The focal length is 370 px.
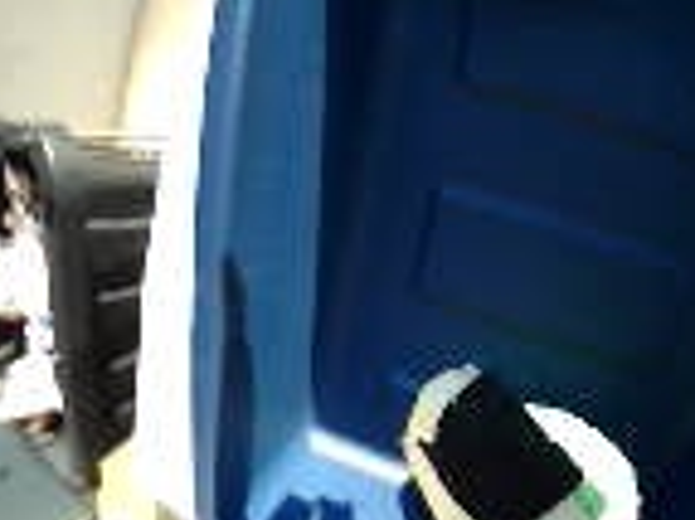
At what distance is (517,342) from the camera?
0.527ft

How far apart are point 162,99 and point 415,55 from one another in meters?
1.244

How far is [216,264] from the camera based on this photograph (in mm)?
103

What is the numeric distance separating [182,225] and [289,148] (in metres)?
0.126

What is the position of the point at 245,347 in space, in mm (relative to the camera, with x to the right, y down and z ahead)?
(-36, 31, 125)

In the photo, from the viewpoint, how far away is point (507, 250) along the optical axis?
157 mm

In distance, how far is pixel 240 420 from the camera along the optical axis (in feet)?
0.433

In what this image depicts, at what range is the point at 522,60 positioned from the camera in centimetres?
14.2

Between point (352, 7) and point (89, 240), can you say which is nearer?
point (352, 7)

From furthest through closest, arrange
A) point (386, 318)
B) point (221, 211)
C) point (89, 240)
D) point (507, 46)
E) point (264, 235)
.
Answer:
point (89, 240)
point (386, 318)
point (507, 46)
point (264, 235)
point (221, 211)

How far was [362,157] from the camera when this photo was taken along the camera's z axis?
0.551 feet

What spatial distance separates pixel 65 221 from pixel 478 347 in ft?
1.126

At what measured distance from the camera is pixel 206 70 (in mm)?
93

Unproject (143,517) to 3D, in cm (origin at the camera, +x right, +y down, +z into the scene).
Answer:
(-133.6, 169.5, 181.8)

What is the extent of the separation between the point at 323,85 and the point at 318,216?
5.1cm

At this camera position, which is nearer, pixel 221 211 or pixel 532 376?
pixel 221 211

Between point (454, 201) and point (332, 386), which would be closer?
point (454, 201)

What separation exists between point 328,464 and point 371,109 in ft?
0.611

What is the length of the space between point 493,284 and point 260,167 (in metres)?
0.110

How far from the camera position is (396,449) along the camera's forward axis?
0.189 metres

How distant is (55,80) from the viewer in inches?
34.79

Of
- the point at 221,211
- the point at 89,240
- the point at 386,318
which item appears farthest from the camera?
the point at 89,240

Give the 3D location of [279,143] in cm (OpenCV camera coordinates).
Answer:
(-2.1, -3.8, 11.7)
